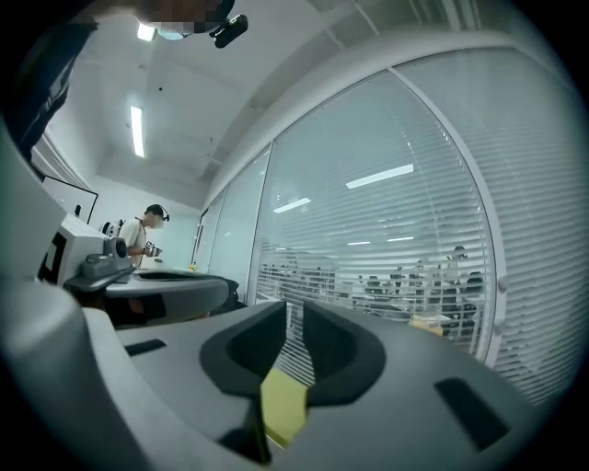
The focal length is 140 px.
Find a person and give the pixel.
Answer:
(135, 232)

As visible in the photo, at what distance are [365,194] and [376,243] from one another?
0.179 meters

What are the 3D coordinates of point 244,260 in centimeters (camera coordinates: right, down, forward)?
(-34.8, 18.8, 91.6)

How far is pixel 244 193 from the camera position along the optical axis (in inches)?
49.31

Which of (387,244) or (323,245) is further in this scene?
(323,245)

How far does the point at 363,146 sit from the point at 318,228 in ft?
1.311

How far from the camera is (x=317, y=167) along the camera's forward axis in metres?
0.658

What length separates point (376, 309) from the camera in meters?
0.346

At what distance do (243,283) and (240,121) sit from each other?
2.496m

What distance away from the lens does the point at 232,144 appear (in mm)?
2347

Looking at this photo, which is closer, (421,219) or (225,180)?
(421,219)

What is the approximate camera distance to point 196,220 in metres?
3.088

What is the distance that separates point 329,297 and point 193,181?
4157 millimetres

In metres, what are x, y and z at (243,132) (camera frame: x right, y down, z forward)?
(-0.916, -1.813, 2.075)

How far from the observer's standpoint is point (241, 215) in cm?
114.3

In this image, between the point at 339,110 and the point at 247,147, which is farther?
the point at 247,147

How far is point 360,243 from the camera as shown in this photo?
43.4cm

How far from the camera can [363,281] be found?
1.306ft
